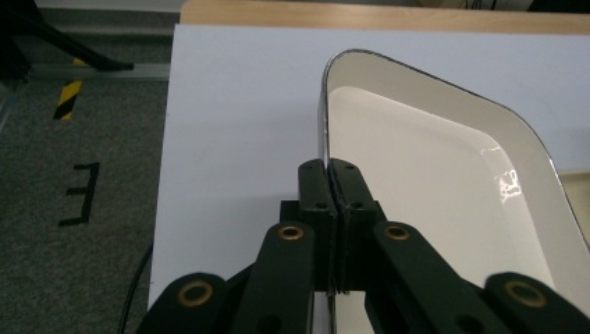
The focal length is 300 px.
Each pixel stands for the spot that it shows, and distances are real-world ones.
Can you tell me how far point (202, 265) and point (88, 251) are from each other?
2.549 ft

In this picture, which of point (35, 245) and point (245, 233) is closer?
point (245, 233)

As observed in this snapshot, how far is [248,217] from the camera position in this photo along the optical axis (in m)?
0.191

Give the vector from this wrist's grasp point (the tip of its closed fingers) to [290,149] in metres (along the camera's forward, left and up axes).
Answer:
(0.113, 0.014, 0.021)

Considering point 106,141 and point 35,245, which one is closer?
point 35,245

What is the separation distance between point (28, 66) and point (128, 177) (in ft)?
2.033

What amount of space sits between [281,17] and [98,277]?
2.444ft

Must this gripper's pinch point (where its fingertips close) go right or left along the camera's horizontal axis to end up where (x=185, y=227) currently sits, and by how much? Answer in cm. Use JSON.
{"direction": "left", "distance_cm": 7.6}

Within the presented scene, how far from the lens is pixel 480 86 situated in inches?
12.03

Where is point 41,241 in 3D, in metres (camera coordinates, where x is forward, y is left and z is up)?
(0.765, 0.651, -0.190)

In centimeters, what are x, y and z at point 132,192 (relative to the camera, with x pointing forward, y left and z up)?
(87.1, 47.2, -7.4)

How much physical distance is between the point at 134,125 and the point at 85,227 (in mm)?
368

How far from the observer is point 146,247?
79.0 cm

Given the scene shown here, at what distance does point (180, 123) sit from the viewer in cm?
22.8

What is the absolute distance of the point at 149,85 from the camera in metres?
1.126

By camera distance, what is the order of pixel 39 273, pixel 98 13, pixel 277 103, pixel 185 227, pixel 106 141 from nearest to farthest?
pixel 185 227
pixel 277 103
pixel 39 273
pixel 106 141
pixel 98 13

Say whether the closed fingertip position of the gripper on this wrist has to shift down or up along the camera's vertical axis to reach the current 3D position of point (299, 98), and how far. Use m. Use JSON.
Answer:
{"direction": "up", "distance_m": 0.067}

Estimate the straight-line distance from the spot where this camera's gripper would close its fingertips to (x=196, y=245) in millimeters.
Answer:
100

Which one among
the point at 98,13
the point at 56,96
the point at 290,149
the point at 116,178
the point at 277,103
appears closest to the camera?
the point at 290,149

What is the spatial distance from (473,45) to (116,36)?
1.367m

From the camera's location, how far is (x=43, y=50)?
3.729 feet

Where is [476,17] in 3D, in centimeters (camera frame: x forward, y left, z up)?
(44.0, -26.6, 22.0)

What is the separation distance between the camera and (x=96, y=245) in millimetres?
775

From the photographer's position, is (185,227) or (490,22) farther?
(490,22)

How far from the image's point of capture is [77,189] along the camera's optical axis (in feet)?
2.805

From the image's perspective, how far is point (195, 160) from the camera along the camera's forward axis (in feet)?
0.691

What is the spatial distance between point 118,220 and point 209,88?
731 millimetres
